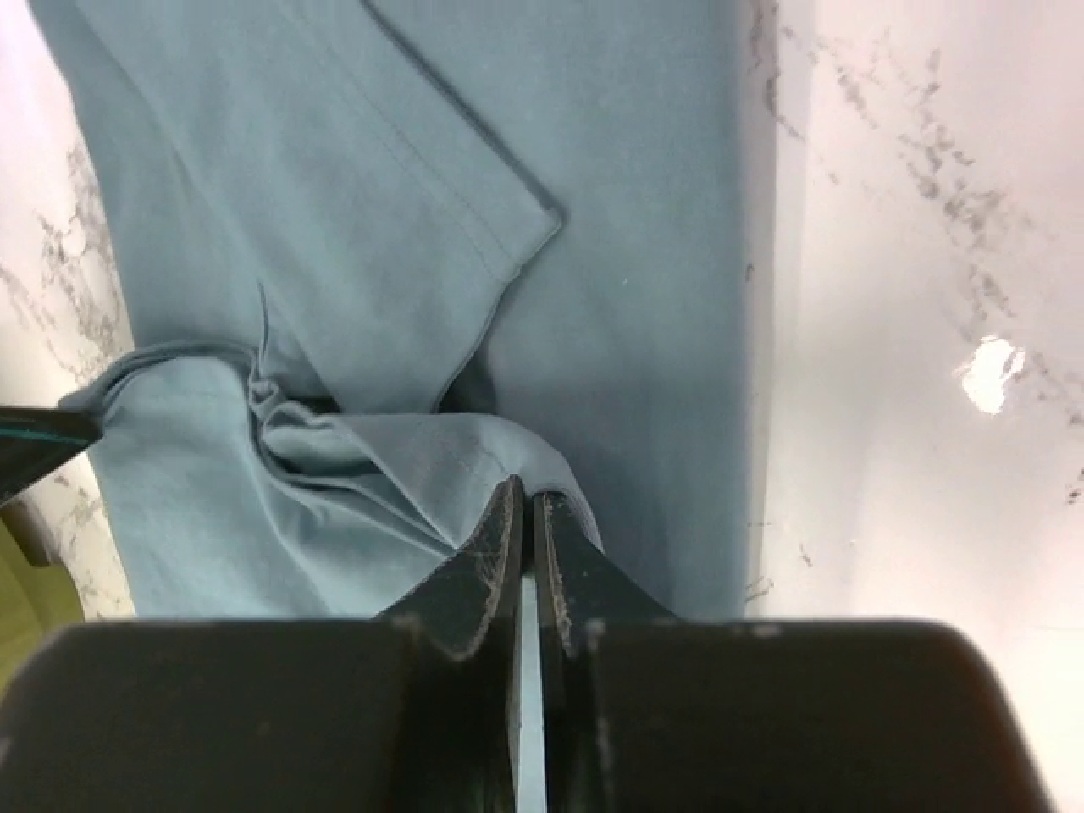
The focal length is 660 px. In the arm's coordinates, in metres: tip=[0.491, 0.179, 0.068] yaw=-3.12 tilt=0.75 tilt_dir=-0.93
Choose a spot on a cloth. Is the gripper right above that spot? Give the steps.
Cloth: at (329, 215)
Going straight down, the gripper lands at: (606, 443)
Offset right in the image ≈ -0.088 m
Offset up in the image ≈ 0.063 m
Image right, in the arm's axes = (cos(yaw), sin(yaw)) = (cos(-3.12), sin(-3.12)) = (-1.000, -0.022)
Image up, in the arm's axes = (-sin(yaw), cos(yaw)) = (0.022, -1.000)
Move = offset right · image right + offset up · image up = -0.088 · (-1.000, -0.022) + 0.063 · (0.022, -1.000) = (0.089, -0.061) m
Target = tip + move = (0.491, 0.179) + (0.089, -0.061) = (0.580, 0.118) m
Distance to move = √(0.089² + (-0.061)²) = 0.108 m
Lined up (within 0.02 m)? 0.108 ≥ 0.02, so no
